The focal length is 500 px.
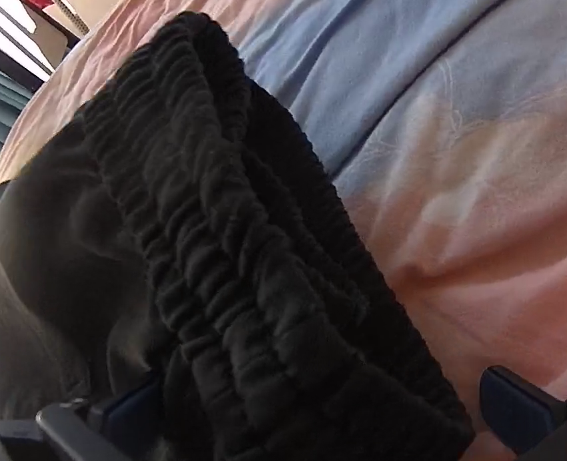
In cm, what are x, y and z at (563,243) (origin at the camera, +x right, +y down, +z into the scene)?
(9.6, 0.3, 15.2)

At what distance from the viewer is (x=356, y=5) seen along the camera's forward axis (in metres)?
0.29

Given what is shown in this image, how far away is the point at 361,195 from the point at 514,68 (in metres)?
0.09

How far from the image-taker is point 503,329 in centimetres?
15.7

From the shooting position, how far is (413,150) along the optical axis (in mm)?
211

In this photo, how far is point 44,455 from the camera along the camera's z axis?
3.13 inches

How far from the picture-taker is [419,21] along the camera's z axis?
0.24m

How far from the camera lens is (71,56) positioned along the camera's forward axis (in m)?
0.69

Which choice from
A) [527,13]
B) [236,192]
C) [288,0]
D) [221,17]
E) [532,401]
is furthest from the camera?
[221,17]

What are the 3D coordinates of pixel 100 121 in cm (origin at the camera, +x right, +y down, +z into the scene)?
(-6.1, -3.6, 15.4)

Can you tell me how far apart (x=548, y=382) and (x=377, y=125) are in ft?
0.47

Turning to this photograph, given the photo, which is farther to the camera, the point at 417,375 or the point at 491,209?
the point at 491,209

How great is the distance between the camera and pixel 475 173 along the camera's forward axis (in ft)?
0.61

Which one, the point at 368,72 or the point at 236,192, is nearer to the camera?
the point at 236,192

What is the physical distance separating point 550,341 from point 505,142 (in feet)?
0.27

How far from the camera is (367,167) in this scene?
22.8 centimetres

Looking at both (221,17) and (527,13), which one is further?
(221,17)

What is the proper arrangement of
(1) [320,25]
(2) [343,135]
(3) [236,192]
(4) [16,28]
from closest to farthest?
(3) [236,192]
(2) [343,135]
(1) [320,25]
(4) [16,28]

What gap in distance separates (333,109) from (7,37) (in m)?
1.17

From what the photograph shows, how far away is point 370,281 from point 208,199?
0.06 meters

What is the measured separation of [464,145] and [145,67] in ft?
0.42

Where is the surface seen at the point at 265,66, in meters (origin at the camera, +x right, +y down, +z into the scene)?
(-0.014, -0.115, 0.337)

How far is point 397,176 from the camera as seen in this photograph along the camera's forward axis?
21.2 centimetres
